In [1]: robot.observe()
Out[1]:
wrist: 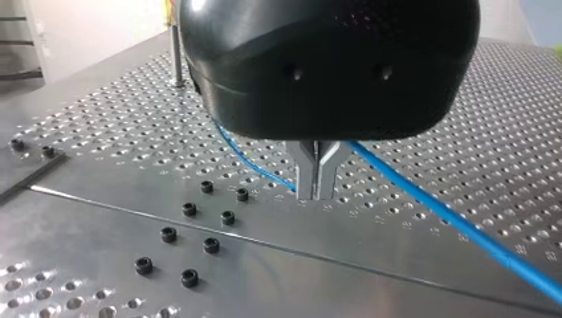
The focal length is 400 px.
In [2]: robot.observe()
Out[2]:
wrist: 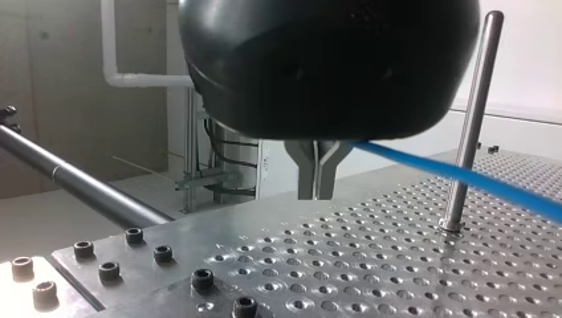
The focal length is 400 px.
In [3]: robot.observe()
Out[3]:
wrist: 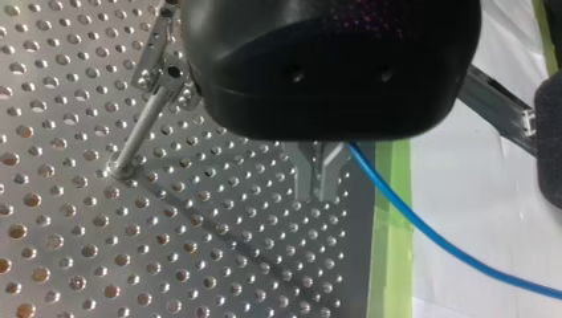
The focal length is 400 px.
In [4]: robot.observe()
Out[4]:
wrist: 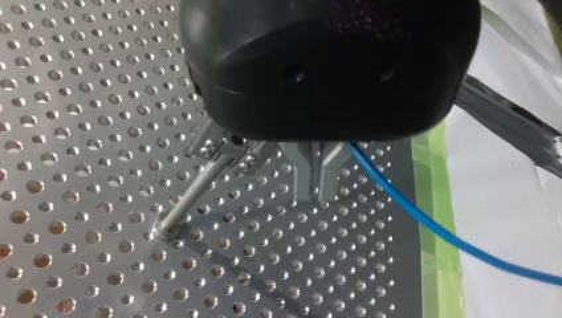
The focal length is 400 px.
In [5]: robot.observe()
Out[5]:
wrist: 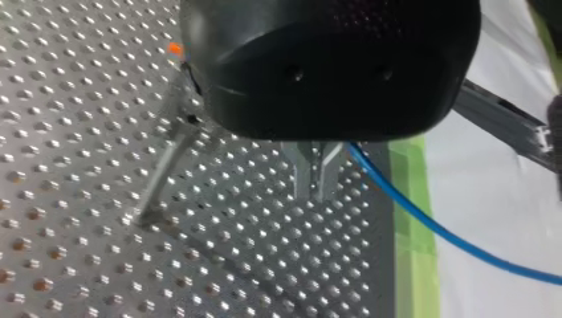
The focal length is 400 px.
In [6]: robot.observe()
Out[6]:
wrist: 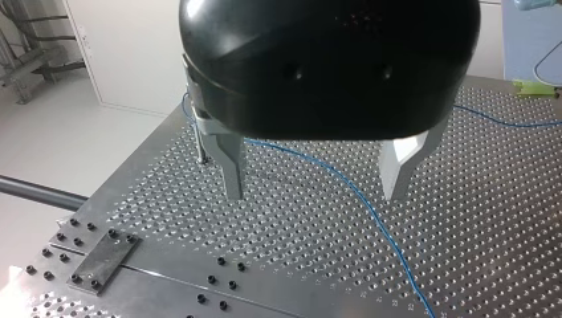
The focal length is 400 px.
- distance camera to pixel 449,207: 0.640 meters
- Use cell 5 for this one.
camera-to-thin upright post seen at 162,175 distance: 0.229 meters
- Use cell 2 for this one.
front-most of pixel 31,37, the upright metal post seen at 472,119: the upright metal post seen at 472,119
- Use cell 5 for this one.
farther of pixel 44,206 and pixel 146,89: pixel 146,89
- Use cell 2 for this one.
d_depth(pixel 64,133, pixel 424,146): 0.873 meters
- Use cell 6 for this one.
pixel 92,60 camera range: 1.877 meters
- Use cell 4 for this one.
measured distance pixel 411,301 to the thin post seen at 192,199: 0.221 meters
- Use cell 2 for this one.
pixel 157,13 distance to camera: 2.325 meters
